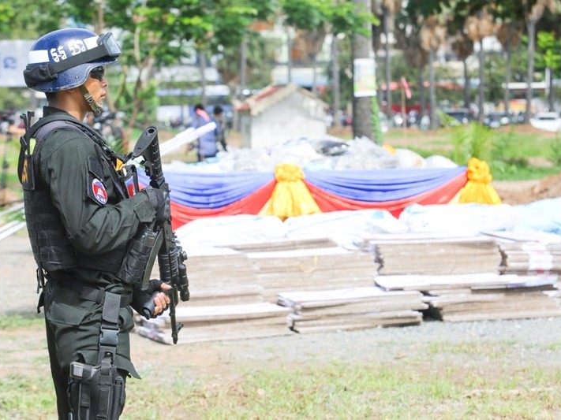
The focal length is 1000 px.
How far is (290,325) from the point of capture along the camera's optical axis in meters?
7.69

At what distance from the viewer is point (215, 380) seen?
248 inches

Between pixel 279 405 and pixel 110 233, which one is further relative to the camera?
pixel 279 405

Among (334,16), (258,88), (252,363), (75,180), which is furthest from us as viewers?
(258,88)

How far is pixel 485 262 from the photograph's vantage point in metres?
8.29

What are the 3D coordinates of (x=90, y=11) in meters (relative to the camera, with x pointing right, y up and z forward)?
(-3.49, 3.65, 18.38)

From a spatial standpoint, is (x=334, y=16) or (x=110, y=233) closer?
(x=110, y=233)

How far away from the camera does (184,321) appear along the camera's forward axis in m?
7.35

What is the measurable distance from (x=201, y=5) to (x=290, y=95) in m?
6.49

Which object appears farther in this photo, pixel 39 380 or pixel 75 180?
pixel 39 380

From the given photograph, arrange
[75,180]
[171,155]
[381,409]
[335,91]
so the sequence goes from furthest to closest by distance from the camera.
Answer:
[335,91]
[171,155]
[381,409]
[75,180]

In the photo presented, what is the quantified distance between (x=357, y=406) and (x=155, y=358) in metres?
1.89

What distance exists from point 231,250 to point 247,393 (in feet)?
7.52

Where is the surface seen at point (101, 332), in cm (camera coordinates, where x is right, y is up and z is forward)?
(-62, -43, 347)

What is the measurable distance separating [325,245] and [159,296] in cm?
495

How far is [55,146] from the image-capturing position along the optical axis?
3.33 metres

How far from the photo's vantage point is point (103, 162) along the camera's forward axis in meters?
3.43

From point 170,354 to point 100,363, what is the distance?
368 cm

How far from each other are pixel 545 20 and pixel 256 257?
49.3m

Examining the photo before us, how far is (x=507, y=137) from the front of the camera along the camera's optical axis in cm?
2450

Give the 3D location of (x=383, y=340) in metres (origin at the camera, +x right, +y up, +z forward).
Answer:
(0.76, -0.96, 7.40)

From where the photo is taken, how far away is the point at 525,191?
18.4m

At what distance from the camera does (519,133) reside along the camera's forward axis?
137 feet
